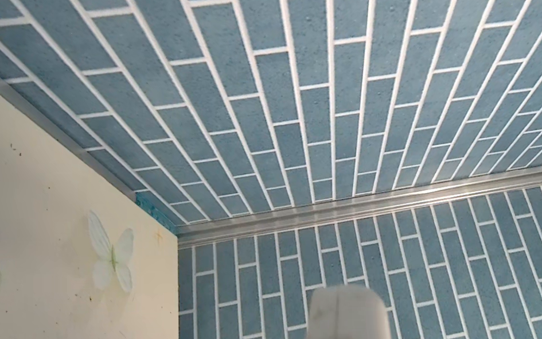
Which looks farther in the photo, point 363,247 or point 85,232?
point 363,247

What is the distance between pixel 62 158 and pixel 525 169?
78.5 cm

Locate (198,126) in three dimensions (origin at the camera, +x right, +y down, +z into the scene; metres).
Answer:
(-0.083, -0.049, 0.516)

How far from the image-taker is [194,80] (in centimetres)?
44.4

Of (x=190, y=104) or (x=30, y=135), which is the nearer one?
(x=30, y=135)

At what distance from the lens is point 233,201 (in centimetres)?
72.7

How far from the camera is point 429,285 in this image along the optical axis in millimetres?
684

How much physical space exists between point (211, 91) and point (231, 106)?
0.114 ft

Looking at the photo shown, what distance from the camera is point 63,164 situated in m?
0.465

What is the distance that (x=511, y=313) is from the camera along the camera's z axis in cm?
63.4

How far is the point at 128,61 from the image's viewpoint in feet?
1.368

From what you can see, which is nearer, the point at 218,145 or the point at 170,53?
the point at 170,53

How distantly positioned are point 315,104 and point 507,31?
0.776 feet

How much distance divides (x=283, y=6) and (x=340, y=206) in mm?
470

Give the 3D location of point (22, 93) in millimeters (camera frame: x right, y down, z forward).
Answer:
(-238, -69, 450)

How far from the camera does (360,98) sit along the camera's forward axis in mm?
482

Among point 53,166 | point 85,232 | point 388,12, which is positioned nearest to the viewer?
point 388,12

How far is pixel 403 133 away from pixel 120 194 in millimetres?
405

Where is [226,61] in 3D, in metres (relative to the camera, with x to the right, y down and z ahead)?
(-0.040, -0.102, 0.420)

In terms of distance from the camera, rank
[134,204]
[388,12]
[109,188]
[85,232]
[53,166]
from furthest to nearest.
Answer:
[134,204]
[109,188]
[85,232]
[53,166]
[388,12]

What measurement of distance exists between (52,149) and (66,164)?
22 mm

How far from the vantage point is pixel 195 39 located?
0.395 m

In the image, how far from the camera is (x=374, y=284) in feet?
2.320
